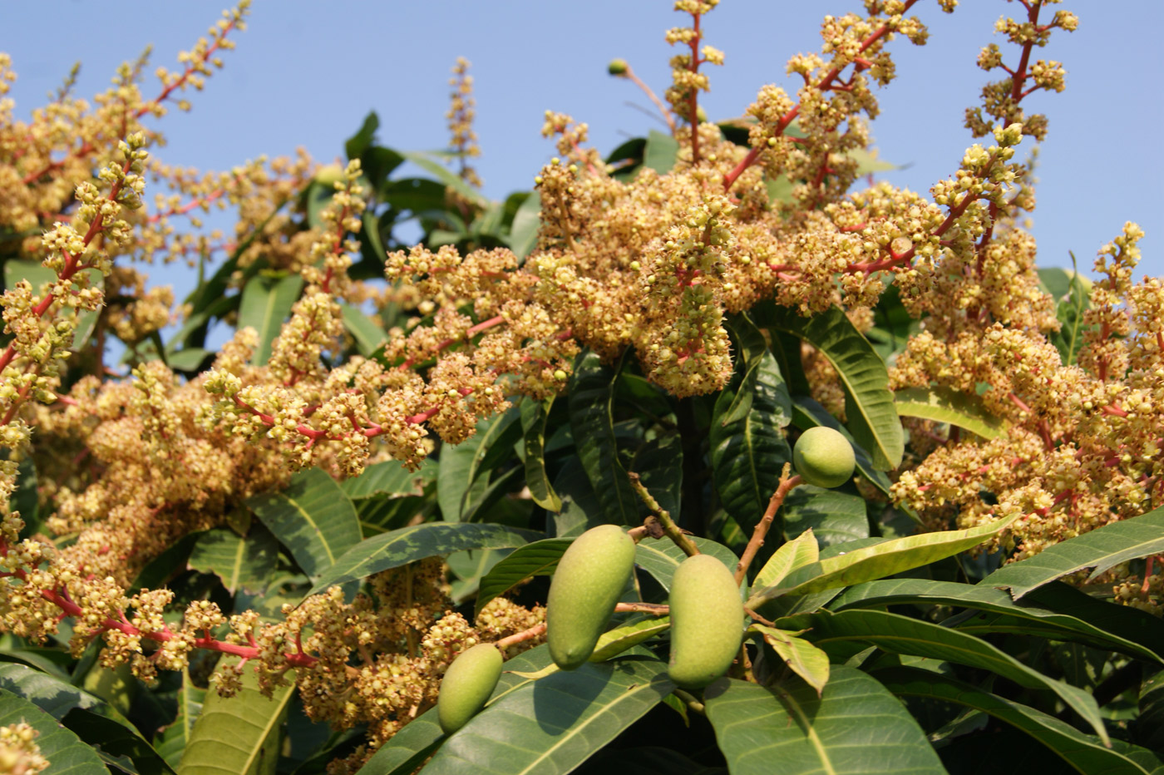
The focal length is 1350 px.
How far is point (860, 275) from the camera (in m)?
0.83
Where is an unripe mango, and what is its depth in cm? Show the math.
Position in the image: (587, 592)
Endpoints: (558, 666), (614, 525)
Size in the image = sqrt((614 - 558)^2 + (666 - 525)^2) = 152 px
True size ≈ 7.1 cm
Distance from the camera = focal length * true size / size in the image = 1350 * 7.1 / 152 = 63.1 cm
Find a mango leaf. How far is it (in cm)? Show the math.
Position in the image: (936, 649)
Endpoints: (777, 620), (1094, 699)
Size in the image = sqrt((1094 - 777)^2 + (699 - 620)^2) = 327 px
True size ≈ 16.9 cm
Distance from the camera = focal length * true size / size in the image = 1350 * 16.9 / 327 = 69.8 cm
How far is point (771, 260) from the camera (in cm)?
89.7
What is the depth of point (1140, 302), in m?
0.83
